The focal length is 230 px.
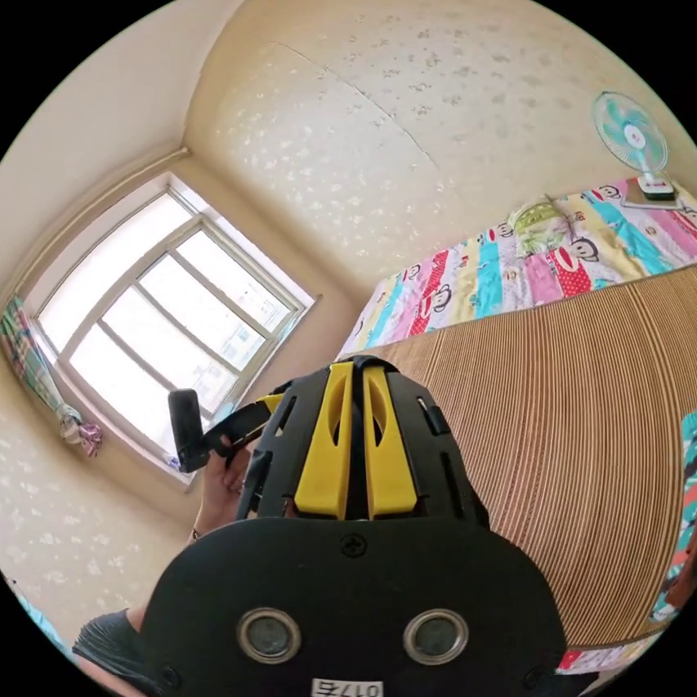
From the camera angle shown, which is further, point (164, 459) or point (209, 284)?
point (209, 284)

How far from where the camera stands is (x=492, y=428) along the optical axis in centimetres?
39.6

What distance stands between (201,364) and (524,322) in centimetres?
168.6

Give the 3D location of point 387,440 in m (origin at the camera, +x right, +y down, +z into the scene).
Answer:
(0.014, 0.032, 0.074)

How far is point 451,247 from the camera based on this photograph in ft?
3.680

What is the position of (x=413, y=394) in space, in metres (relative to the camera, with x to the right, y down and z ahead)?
(0.028, 0.019, 0.094)

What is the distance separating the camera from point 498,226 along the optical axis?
34.66 inches

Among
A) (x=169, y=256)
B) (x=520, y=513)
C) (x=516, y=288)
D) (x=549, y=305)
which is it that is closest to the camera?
(x=520, y=513)

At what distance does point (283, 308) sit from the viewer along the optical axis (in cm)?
181.3

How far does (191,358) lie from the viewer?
1.322 metres

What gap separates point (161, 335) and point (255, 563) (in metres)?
1.718

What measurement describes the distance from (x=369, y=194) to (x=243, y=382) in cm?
137.9

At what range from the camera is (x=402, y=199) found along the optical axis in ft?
3.553

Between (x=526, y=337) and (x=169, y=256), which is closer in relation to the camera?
(x=526, y=337)

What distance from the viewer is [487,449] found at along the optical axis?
0.373 metres

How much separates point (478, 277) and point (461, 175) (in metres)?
0.546

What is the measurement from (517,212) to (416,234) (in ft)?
1.904

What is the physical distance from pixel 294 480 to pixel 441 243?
1.387 meters

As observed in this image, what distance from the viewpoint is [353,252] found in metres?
1.535

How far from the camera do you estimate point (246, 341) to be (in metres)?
1.568

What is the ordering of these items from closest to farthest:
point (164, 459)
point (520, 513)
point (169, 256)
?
point (520, 513), point (164, 459), point (169, 256)

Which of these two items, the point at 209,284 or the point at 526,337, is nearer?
the point at 526,337

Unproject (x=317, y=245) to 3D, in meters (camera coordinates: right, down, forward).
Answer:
(-0.232, -0.771, 1.622)
